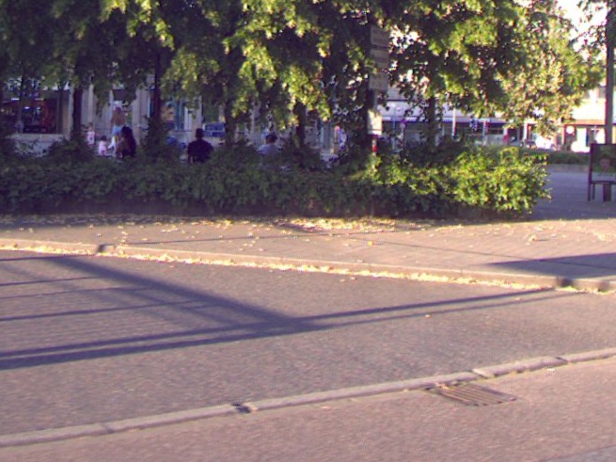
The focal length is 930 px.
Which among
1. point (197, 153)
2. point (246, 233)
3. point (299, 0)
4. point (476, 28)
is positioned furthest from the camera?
point (197, 153)

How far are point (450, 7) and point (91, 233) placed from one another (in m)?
7.60

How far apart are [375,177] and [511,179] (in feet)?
8.34

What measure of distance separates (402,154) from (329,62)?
2.12 m

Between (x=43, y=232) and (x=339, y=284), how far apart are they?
3853mm

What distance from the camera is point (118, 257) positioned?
9970 millimetres

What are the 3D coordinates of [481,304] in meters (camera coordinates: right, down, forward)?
(1.54, 0.62, 8.98)

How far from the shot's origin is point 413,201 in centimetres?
1636

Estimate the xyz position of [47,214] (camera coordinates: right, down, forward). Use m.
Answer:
(-3.64, -0.21, 12.61)

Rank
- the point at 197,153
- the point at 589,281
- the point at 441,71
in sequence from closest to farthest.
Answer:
the point at 589,281, the point at 441,71, the point at 197,153

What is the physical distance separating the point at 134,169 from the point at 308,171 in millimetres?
2950

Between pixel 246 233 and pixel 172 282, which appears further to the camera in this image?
pixel 246 233

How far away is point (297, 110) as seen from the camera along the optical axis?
51.2 feet

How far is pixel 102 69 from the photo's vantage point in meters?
13.6

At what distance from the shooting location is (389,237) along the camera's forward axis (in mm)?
12452

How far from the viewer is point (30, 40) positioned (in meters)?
13.0

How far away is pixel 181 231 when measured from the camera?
38.3 ft

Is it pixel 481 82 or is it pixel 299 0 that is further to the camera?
pixel 481 82

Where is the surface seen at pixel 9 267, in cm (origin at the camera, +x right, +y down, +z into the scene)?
(-295, 37, 896)

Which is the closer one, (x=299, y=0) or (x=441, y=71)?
(x=299, y=0)

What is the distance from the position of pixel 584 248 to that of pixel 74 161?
7178 millimetres

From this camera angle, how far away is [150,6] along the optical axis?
1312 cm

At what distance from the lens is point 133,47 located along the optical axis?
574 inches
